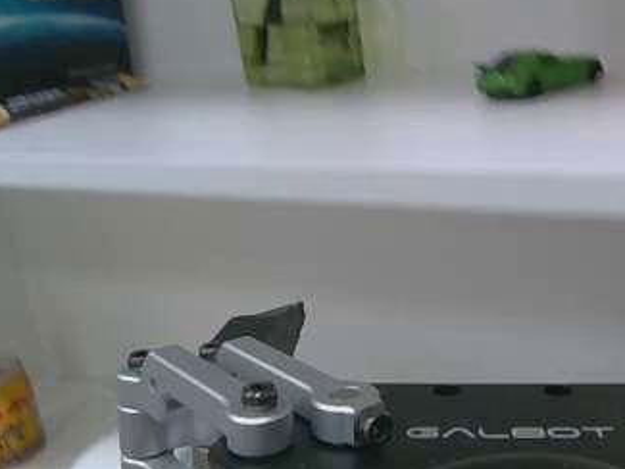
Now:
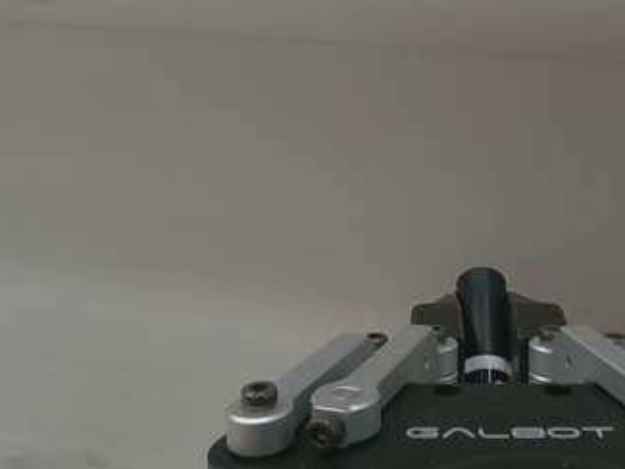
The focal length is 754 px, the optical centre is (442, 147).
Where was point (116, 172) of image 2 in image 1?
[378, 221]
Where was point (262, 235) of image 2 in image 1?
[519, 267]
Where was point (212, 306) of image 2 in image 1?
[486, 325]
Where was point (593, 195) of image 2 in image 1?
out of view
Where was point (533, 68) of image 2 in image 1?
out of view
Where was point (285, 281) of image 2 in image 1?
[547, 304]
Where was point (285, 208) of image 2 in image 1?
[536, 244]
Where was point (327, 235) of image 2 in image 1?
[579, 265]
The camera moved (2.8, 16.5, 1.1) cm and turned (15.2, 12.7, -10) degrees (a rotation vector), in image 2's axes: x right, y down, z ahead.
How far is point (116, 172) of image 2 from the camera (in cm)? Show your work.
In image 1: (378, 221)
Lens distortion: small
Corrected for the turn = (378, 221) rotated by (-15.2, -12.7, 10) degrees = (161, 412)
Shift in y = 412 - 172 = 240 px
Pixels from centre = 412 - 147 = 265 px
Depth = (focal length * move down - pixels from centre * move ahead) / shift = (754 * 16.5 - 265 * 1.1) / 240 = (12441 - 291.5) / 240 = 12149.5 / 240 = 50.6 cm
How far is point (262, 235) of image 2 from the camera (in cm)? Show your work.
In image 1: (519, 267)
Lens distortion: small
Corrected for the turn = (519, 267) rotated by (-15.2, -12.7, 10) degrees = (308, 485)
Shift in y = 485 - 235 = 250 px
Pixels from centre = 485 - 147 = 338 px
Depth = (focal length * move down - pixels from centre * move ahead) / shift = (754 * 16.5 - 338 * 1.1) / 250 = (12441 - 371.8) / 250 = 12069.2 / 250 = 48.3 cm
